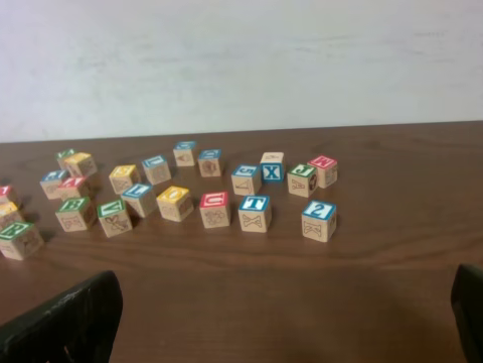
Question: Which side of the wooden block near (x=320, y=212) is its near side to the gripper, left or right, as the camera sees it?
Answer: Left

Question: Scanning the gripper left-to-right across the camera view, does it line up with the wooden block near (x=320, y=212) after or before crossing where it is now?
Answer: After

